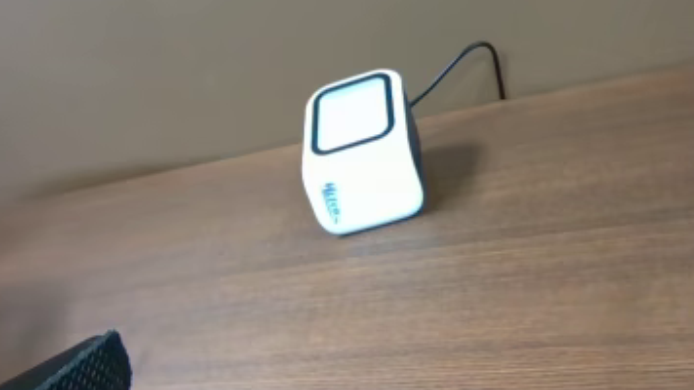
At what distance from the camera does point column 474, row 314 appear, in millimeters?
~383 mm.
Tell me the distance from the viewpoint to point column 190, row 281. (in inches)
~21.9 in.
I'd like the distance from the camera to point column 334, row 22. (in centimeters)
~63.6 cm.
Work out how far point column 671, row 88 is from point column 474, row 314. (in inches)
~11.4 in.
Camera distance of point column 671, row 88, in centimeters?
~51.1 cm.
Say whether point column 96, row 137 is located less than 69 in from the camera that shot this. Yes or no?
Yes.
